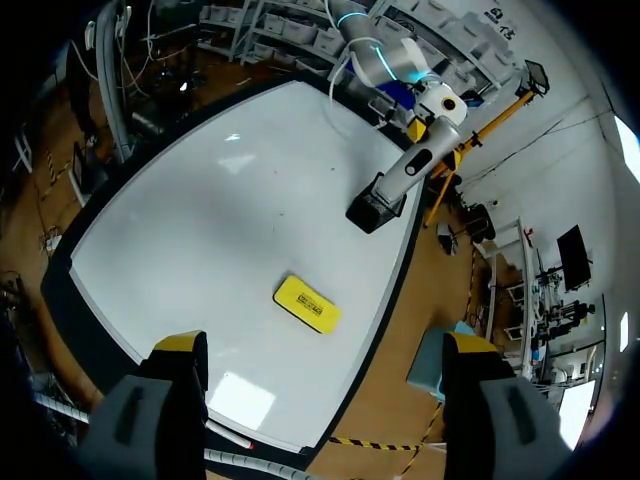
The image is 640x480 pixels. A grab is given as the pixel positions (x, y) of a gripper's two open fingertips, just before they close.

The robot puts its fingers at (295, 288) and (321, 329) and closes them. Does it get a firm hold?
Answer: No

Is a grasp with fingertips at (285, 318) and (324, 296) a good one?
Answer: Yes

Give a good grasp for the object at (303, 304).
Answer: [[293, 324], [317, 289]]

